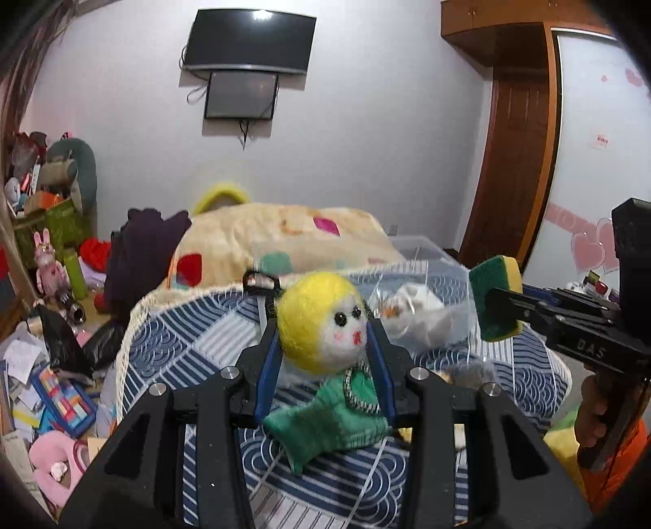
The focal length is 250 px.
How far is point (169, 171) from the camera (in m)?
1.214
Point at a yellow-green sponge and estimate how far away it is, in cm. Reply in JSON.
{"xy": [498, 272], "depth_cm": 16.3}
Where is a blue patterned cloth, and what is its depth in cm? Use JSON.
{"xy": [182, 344], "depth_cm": 24.0}
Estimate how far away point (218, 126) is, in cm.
120.3
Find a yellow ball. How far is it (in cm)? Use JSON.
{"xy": [322, 322], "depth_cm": 10.0}
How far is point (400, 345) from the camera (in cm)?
23.0
